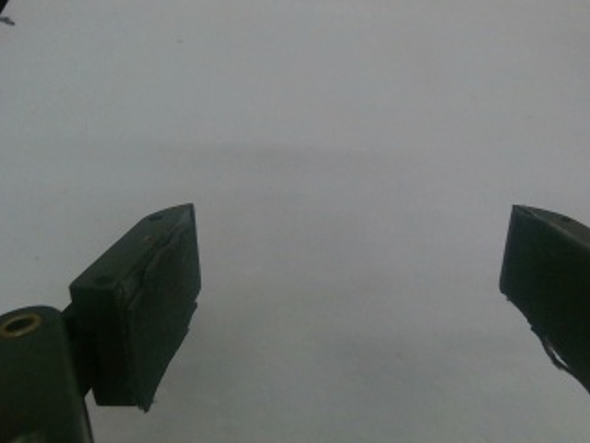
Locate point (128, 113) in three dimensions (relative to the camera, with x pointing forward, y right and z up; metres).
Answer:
(0.162, -0.067, 0.043)

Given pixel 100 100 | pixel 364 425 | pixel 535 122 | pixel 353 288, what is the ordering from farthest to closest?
pixel 535 122
pixel 100 100
pixel 353 288
pixel 364 425

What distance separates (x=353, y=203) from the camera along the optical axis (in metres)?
0.152

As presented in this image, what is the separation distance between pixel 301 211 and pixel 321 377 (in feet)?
0.191

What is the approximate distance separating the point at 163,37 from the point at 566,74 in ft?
0.704

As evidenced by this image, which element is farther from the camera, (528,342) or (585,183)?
(585,183)

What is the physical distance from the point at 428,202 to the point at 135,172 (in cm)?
11.2

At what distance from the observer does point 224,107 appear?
0.170 m

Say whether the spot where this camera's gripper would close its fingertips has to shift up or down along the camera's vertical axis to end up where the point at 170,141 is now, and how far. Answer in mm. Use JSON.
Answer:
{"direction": "up", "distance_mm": 33}

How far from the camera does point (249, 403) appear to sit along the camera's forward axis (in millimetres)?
111

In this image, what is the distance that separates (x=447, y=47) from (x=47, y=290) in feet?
0.711

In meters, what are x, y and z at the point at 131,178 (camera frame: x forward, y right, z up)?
(0.147, -0.059, 0.016)

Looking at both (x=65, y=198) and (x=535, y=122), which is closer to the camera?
(x=65, y=198)

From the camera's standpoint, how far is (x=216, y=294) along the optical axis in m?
0.128

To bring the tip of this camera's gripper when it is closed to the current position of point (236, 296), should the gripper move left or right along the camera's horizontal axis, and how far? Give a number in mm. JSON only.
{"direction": "left", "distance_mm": 32}

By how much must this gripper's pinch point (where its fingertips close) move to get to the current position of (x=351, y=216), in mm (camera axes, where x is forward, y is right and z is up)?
(37, 7, 4)

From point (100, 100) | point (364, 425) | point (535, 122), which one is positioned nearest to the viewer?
point (364, 425)

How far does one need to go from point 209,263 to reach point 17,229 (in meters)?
0.063

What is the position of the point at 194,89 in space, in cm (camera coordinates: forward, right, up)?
(17.3, -4.3, 5.7)

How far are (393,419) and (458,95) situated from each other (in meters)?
0.153

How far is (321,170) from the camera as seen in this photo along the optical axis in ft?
0.520

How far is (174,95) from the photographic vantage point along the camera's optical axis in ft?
0.558

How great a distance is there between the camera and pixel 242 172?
0.154 m

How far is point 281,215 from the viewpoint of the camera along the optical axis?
0.477ft

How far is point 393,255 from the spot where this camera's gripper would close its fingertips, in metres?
0.038

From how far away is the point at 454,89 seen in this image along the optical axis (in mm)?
196

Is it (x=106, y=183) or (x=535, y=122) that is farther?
(x=535, y=122)
